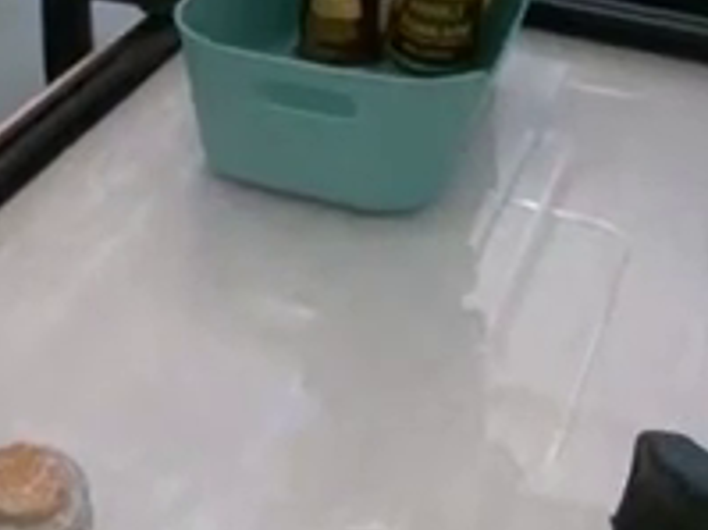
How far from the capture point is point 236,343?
1.578 feet

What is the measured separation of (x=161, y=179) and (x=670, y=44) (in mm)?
312

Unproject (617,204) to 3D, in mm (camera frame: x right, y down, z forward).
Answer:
(119, -28, 584)

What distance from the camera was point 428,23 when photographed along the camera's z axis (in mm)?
626

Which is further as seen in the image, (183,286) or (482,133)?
(482,133)

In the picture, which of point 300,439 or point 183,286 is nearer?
point 300,439

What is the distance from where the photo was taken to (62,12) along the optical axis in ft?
2.272

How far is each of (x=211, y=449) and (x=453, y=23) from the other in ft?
0.962

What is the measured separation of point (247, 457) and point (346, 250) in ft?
0.449

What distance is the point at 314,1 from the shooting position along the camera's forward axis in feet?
2.102

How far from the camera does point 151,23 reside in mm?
672

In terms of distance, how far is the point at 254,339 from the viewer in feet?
1.589

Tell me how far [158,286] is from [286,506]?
134mm

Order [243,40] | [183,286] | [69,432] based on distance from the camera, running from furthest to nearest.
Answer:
[243,40] → [183,286] → [69,432]

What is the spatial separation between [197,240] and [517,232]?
5.80 inches

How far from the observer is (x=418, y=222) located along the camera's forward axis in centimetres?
56.0

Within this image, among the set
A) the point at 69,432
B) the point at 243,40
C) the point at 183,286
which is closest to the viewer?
the point at 69,432

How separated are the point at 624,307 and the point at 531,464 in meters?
0.107

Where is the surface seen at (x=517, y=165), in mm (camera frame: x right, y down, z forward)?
(77, -49, 606)

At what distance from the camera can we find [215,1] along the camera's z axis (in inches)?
22.87

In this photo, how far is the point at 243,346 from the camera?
0.479 meters

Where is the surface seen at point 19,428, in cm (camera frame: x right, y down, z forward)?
(-12.9, 6.3, 42.8)
